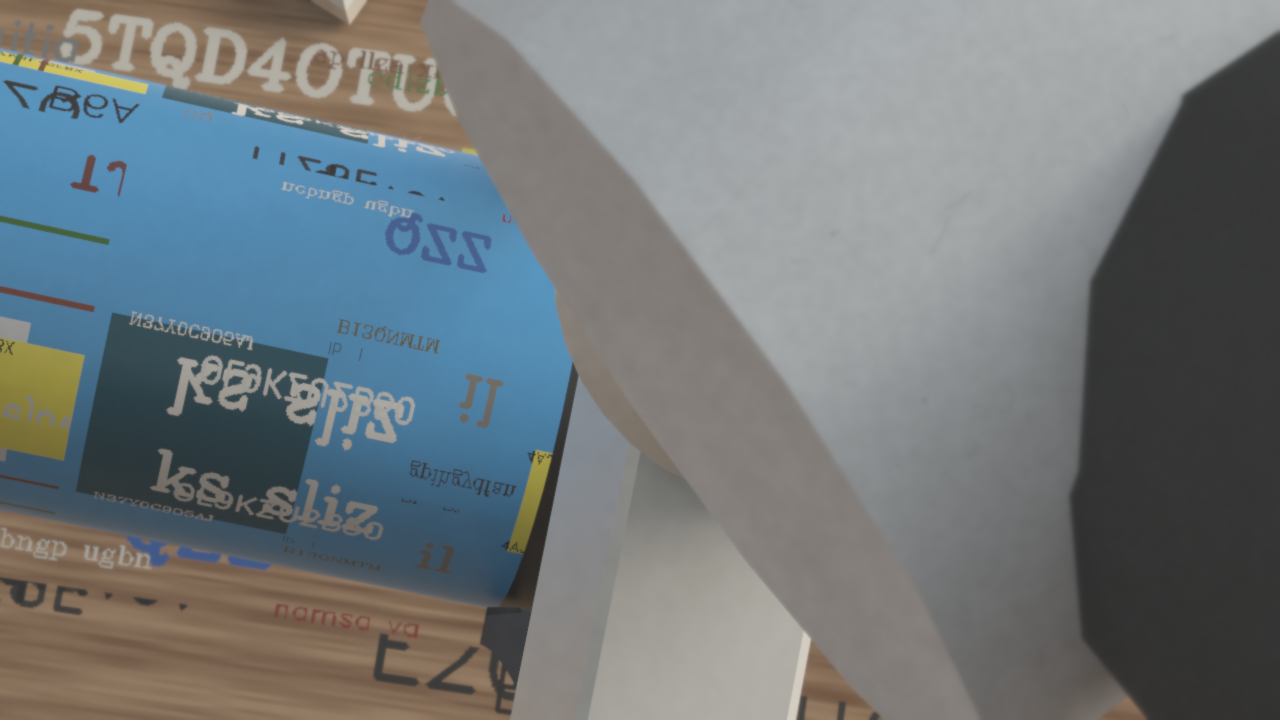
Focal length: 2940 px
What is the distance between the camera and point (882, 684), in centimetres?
21.7 cm
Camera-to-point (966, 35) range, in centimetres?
18.1 cm
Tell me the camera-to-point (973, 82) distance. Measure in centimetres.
18.0 cm
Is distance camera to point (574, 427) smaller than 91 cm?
yes
